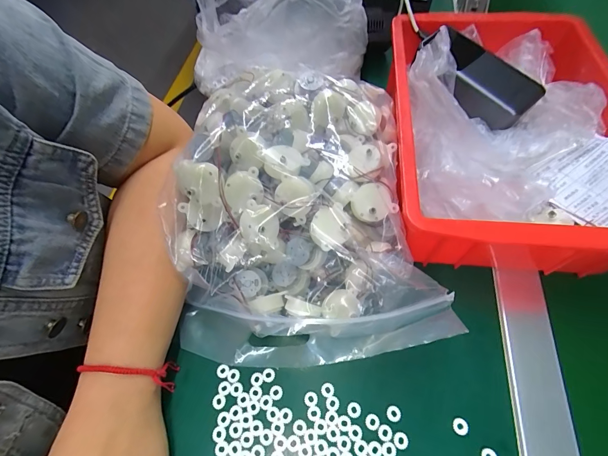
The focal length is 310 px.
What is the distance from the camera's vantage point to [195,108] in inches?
17.23

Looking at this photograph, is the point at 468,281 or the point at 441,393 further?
the point at 468,281

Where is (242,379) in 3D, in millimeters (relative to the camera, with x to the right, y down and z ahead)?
(-52, 128, 259)

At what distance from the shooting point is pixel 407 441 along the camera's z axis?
9.09 inches

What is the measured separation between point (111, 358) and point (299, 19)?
346mm

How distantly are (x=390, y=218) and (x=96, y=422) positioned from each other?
26.5cm

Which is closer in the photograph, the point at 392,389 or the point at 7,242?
the point at 7,242

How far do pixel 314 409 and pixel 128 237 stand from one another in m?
0.211

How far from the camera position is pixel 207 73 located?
39.9 centimetres

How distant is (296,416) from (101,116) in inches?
11.03

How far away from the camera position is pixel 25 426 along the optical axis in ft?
0.702

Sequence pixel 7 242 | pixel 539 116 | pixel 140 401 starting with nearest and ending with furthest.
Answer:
pixel 7 242
pixel 140 401
pixel 539 116

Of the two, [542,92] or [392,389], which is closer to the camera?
[392,389]

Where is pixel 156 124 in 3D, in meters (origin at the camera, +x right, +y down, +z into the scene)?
(-0.137, -0.096, 0.285)

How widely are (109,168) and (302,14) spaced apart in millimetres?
237

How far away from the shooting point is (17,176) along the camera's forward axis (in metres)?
0.201

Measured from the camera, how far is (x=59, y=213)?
0.230 metres

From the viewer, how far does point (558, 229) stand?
216mm

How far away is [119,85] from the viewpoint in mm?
252

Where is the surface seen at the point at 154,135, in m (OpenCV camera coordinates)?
(-0.138, -0.085, 0.283)

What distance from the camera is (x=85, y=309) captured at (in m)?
0.261

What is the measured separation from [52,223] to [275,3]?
0.910 feet

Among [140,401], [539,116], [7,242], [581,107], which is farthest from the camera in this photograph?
[539,116]
